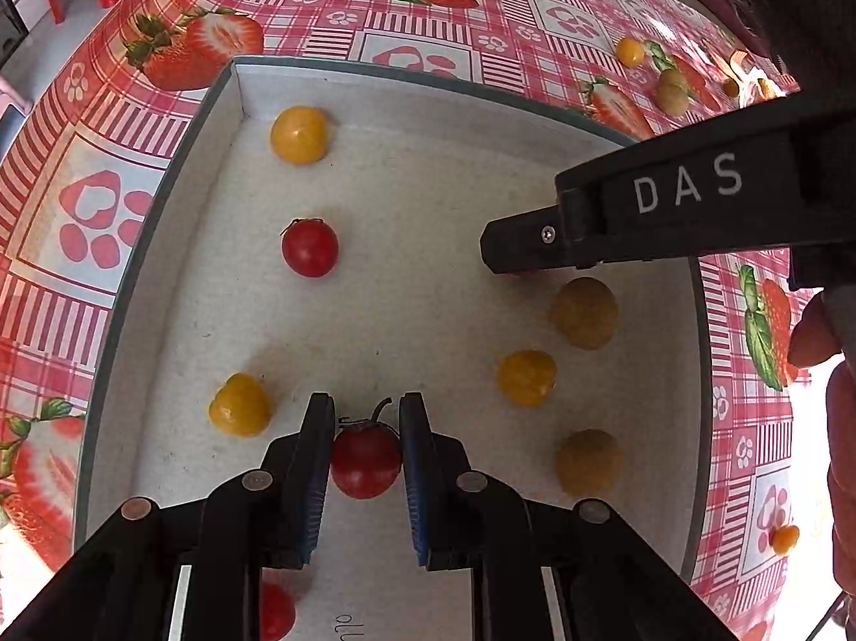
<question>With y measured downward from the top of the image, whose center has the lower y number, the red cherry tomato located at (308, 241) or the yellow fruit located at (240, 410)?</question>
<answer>the red cherry tomato</answer>
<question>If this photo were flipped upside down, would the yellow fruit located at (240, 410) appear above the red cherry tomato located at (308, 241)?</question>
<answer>yes</answer>
